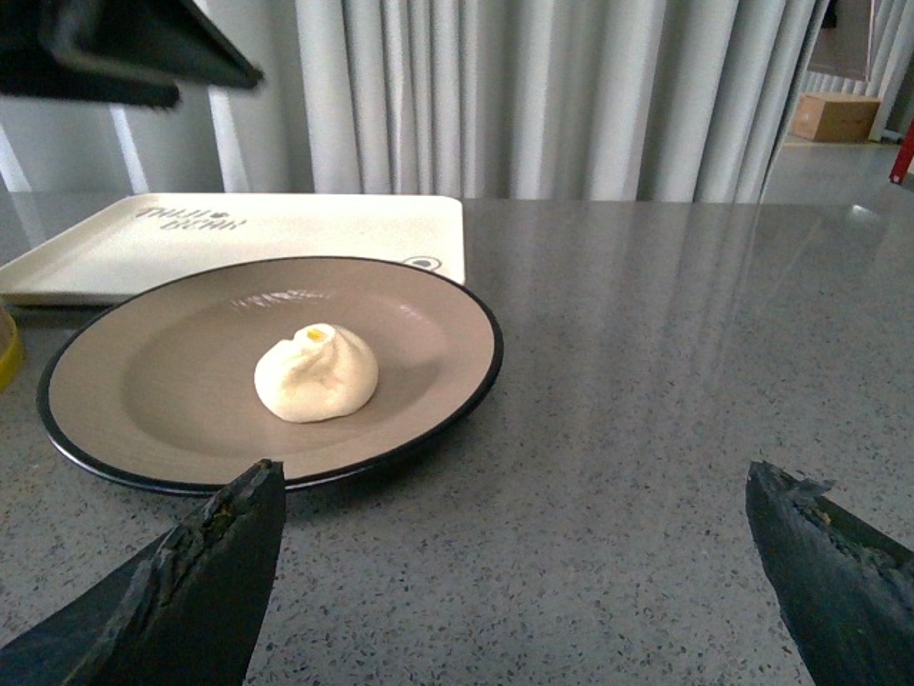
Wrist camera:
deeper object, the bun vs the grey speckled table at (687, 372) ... The grey speckled table.
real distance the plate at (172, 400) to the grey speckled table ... 30.6 centimetres.
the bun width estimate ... 6.0 centimetres.
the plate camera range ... 29.3 centimetres.
